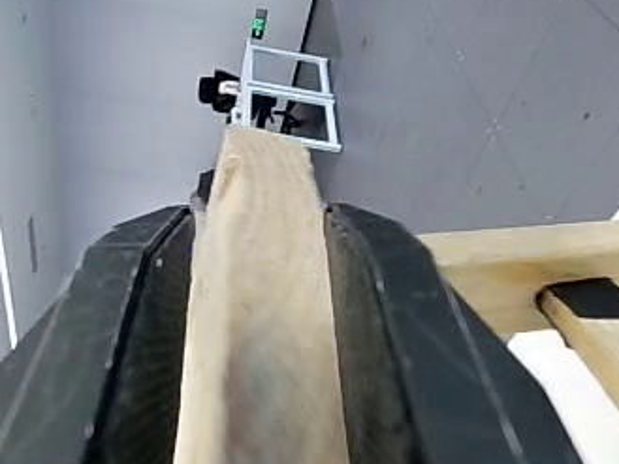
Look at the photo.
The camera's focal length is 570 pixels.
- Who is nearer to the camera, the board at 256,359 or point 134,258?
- point 134,258
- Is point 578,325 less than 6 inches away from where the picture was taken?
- nope
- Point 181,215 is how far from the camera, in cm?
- 8.9 centimetres
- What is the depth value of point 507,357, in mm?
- 66 millimetres
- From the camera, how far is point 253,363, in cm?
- 9.5 centimetres
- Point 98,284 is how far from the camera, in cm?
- 6.9 centimetres
